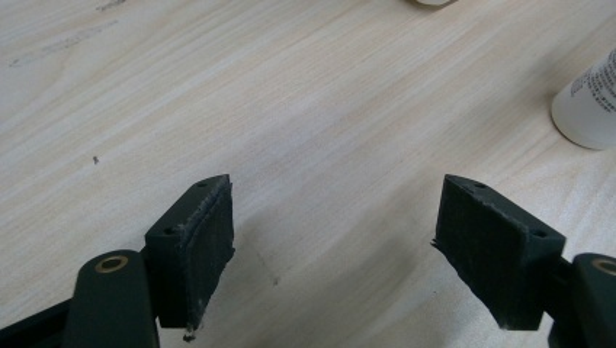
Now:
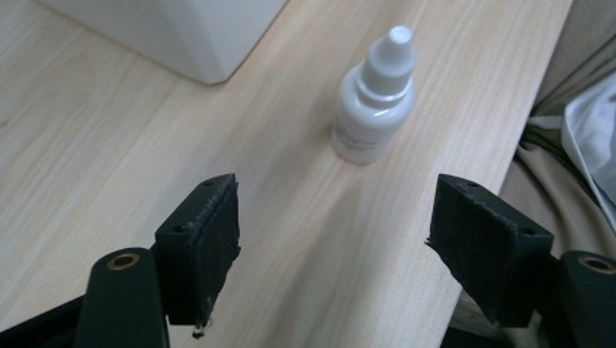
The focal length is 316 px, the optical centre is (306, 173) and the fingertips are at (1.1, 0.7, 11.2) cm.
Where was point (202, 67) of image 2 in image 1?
out of view
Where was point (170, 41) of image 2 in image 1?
out of view
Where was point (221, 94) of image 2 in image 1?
[426, 20]
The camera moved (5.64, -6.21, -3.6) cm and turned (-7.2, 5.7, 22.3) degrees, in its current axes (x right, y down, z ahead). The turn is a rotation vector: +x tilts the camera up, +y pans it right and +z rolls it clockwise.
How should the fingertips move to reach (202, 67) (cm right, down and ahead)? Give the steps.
Match in image 1: out of view, so can't triangulate
Estimated depth: about 16.0 cm
Right of the camera = (x - centre x) * depth / focal length = (202 - 306) * 16.0 / 316 = -5.3 cm
Down from the camera = (y - centre y) * depth / focal length = (67 - 173) * 16.0 / 316 = -5.4 cm
From the fingertips = (right, down, depth) - fingertips = (-5.3, -5.4, 16.0) - (1.1, 0.7, 11.2) = (-6.4, -6.1, 4.8) cm
If I closed now, would that point be between the fingertips? no
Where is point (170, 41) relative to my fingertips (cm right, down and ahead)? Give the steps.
Match in image 1: out of view, so can't triangulate
Estimated depth: about 14.6 cm
Right of the camera = (x - centre x) * depth / focal length = (170 - 306) * 14.6 / 316 = -6.3 cm
Down from the camera = (y - centre y) * depth / focal length = (41 - 173) * 14.6 / 316 = -6.1 cm
From the fingertips = (right, down, depth) - fingertips = (-6.3, -6.1, 14.6) - (1.1, 0.7, 11.2) = (-7.4, -6.8, 3.4) cm
If I closed now, would that point be between the fingertips? no
